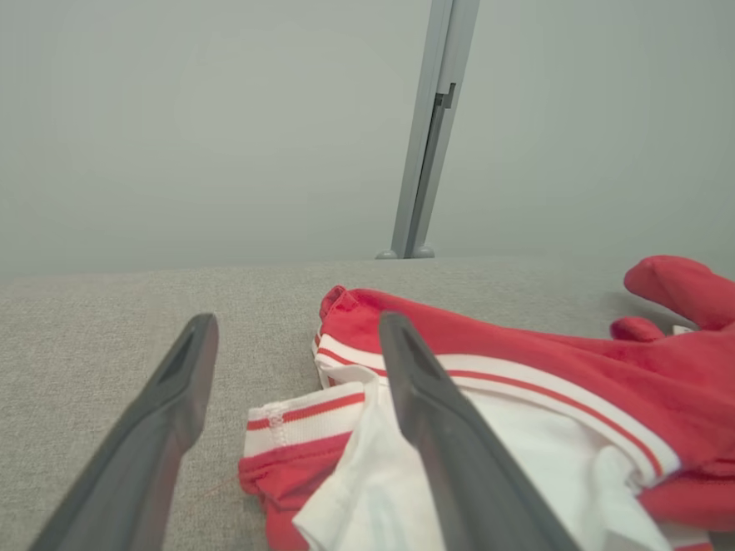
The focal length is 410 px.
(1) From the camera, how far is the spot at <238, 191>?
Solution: 603mm
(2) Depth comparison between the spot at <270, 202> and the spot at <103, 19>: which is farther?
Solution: The spot at <270, 202>
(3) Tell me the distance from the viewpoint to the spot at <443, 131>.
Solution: 666mm
